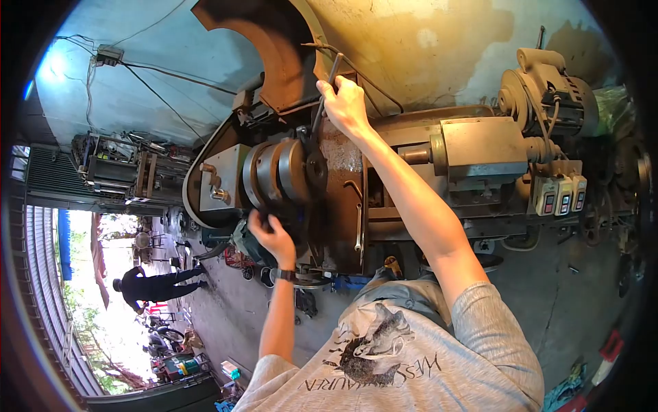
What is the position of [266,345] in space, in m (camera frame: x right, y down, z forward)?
(-0.135, 0.283, 0.352)

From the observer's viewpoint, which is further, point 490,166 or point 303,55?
point 303,55

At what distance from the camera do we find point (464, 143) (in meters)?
0.275

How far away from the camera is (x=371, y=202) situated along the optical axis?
60.4cm

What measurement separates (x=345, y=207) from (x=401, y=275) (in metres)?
0.873

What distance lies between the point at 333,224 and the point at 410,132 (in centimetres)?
35.6

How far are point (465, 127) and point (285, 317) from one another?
0.494m

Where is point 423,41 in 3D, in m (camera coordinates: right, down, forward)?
(0.365, -0.656, 0.580)

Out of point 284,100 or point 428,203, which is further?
point 284,100

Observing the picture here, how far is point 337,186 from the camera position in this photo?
637 mm

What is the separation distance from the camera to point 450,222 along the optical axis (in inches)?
10.27

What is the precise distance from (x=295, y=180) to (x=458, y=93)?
1036mm

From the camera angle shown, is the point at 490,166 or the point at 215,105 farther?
the point at 215,105

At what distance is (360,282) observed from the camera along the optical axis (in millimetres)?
1331

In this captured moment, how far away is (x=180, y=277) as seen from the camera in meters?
2.049

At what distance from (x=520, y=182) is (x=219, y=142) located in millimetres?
988

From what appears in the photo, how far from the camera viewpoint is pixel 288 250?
455 mm

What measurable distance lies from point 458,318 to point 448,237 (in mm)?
111

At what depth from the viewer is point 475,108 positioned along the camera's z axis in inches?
25.02

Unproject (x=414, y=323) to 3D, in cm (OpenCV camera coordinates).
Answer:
(13.5, 18.8, 28.5)

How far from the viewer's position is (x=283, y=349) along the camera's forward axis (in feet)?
1.156

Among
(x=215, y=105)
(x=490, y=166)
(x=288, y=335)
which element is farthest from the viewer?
(x=215, y=105)

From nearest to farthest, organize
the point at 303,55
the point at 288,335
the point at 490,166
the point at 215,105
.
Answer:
the point at 490,166
the point at 288,335
the point at 303,55
the point at 215,105
